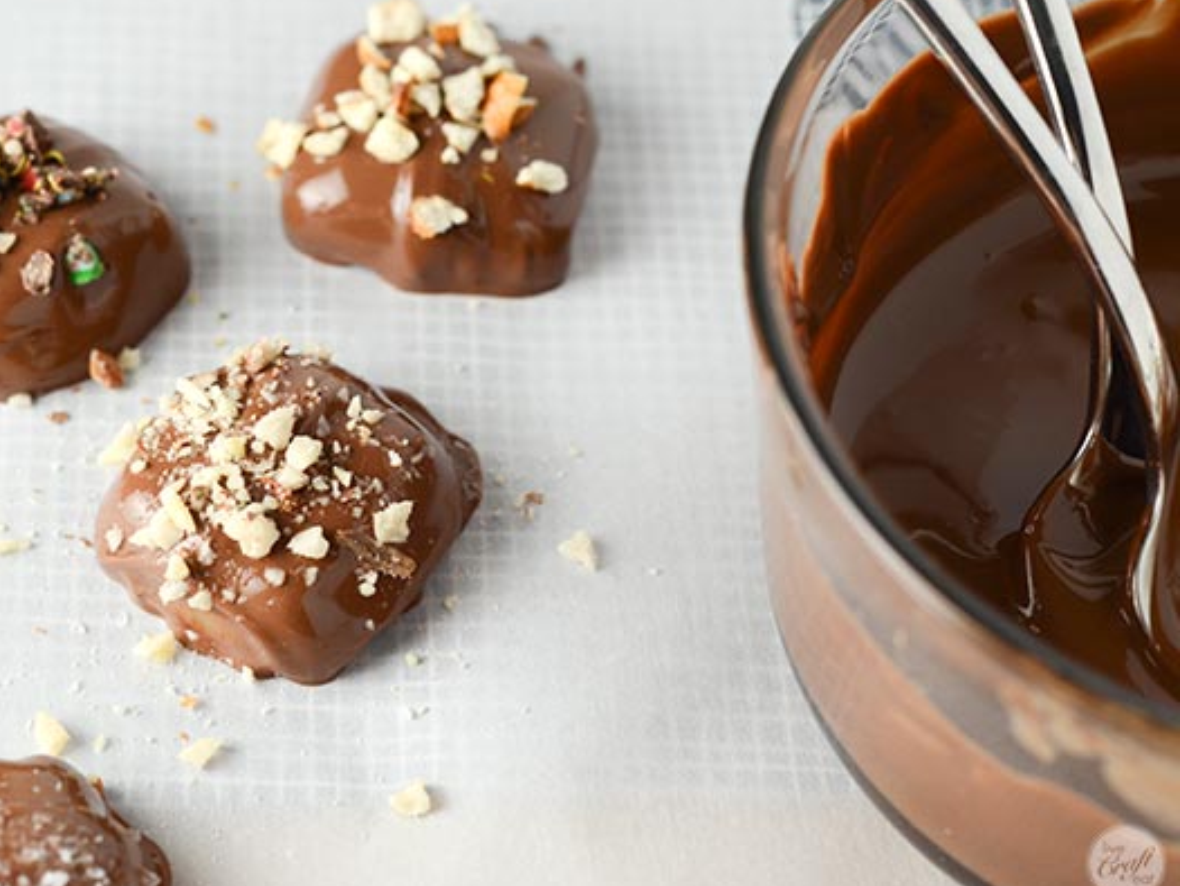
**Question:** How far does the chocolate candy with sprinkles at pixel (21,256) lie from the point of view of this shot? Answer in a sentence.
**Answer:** Relative to the camera, the chocolate candy with sprinkles at pixel (21,256) sits at a depth of 15.9 in.

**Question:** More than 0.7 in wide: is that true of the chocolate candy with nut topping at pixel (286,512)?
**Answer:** yes

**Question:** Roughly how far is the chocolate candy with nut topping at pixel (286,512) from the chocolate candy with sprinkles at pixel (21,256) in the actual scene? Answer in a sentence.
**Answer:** Going straight from the chocolate candy with nut topping at pixel (286,512) to the chocolate candy with sprinkles at pixel (21,256) covers 2.1 in.

